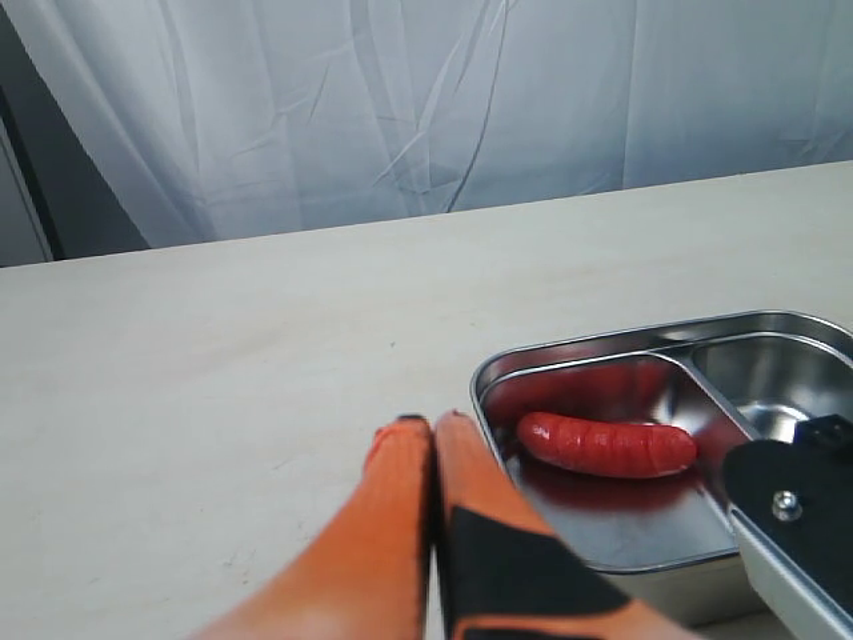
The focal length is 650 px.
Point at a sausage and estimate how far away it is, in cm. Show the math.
Pixel: (611, 450)
Edge pixels: (519, 438), (695, 457)
Apparent span = sqrt((695 - 519)^2 + (457 - 438)^2) = 177 px
Real span ≈ 9.3 cm
Depth = focal length * real span / apparent span = 650 * 9.3 / 177 = 34.2 cm
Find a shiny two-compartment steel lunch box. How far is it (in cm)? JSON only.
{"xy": [729, 379], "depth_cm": 39.4}
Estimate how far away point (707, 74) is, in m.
0.761
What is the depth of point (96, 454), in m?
0.401
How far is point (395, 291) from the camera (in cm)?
55.6
